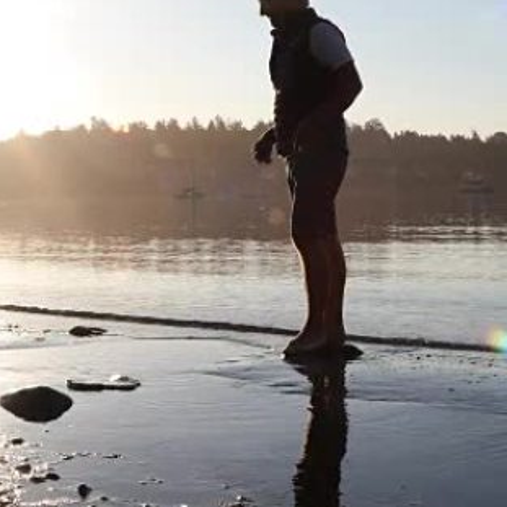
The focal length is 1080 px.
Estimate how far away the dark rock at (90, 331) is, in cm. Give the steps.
Endpoints: (68, 331), (107, 331)
Physical span ≈ 35.1 cm
Apparent span = 107 - 68 = 39 px
Distance from the camera = focal length * physical span / apparent span = 1080 * 35.1 / 39 = 972.0 cm
